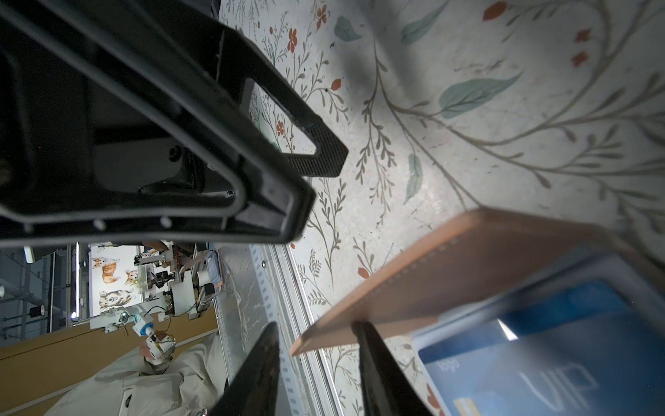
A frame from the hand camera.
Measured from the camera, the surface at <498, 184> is 99 millimetres away.
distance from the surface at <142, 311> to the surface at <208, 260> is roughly 450 millimetres
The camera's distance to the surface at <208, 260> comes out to 612 millimetres.
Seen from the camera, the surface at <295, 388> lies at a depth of 282 millimetres.
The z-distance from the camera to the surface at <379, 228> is 155 millimetres.
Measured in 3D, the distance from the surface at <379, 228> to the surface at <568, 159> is 93 millimetres.
